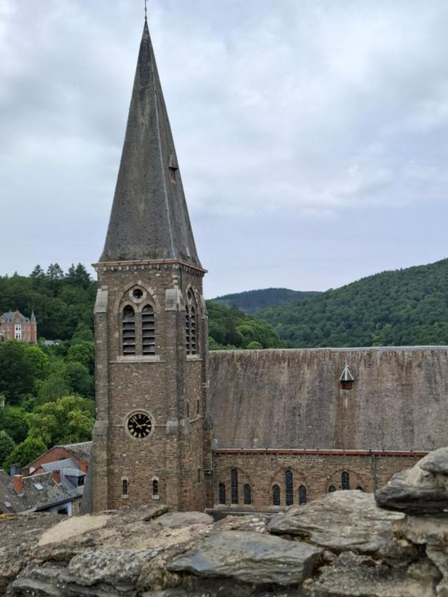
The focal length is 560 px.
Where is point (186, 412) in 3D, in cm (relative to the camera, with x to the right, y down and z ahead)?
(-156, 486, 2386)

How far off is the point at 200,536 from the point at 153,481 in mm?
17591

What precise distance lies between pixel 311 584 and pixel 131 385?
1939 centimetres

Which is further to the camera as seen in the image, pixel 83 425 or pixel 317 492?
pixel 83 425

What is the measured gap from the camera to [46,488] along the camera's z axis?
133 feet

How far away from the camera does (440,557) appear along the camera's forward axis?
501 cm

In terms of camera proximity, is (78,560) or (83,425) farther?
(83,425)

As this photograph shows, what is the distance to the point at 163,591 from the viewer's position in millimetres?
6035

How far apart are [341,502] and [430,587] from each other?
1.89 m

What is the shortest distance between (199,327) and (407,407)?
10232mm

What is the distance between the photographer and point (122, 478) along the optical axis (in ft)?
78.6

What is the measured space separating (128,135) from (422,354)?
16.8 metres

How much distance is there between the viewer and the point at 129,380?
79.5 feet

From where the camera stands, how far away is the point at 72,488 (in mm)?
42777

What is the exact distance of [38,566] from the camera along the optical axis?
690 cm

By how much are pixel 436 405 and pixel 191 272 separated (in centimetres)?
1258

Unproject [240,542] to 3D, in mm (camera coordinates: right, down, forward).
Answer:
(180, 2718, 6137)

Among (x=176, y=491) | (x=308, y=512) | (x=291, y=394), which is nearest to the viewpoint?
(x=308, y=512)

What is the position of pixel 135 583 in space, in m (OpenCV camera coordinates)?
(-0.98, 3.19, 6.21)

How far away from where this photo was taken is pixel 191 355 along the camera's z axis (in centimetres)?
2518

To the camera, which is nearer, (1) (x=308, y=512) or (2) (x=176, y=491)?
(1) (x=308, y=512)

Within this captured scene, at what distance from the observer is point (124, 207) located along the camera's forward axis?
25127mm

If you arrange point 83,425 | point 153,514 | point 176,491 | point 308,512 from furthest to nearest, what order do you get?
point 83,425 → point 176,491 → point 153,514 → point 308,512
